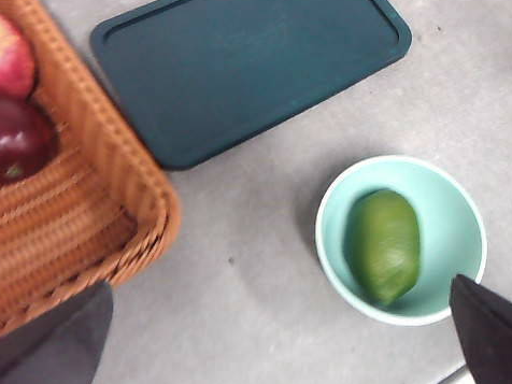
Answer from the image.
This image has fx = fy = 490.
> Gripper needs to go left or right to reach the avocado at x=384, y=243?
Right.
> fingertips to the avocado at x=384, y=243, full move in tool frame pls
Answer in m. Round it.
Right 0.07m / down 0.10m / forward 0.20m.
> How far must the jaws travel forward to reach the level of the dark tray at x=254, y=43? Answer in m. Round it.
0.36m.
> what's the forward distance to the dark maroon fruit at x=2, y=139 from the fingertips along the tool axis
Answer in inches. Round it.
9in.
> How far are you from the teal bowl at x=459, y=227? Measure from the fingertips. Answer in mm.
269mm.
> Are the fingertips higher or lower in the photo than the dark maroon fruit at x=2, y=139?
Lower.
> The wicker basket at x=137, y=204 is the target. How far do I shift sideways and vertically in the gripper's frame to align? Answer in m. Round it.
Left 0.11m / down 0.08m.
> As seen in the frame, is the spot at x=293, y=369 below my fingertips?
Yes.
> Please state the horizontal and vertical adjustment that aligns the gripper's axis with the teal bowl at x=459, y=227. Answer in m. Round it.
Right 0.13m / down 0.09m.
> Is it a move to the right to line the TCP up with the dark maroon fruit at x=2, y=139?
No.
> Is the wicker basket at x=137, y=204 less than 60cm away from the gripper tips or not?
Yes.
